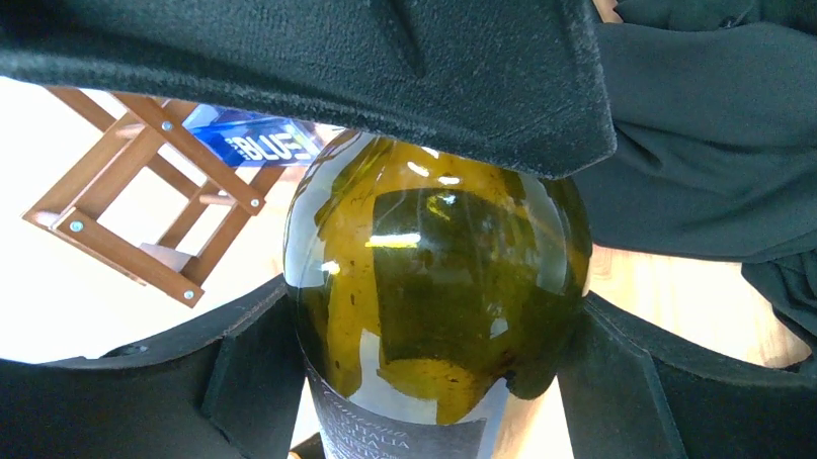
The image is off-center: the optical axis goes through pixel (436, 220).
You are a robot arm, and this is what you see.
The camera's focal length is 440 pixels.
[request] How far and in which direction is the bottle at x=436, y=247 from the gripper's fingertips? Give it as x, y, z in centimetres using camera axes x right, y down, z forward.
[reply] 0.1, -1.4, -6.7
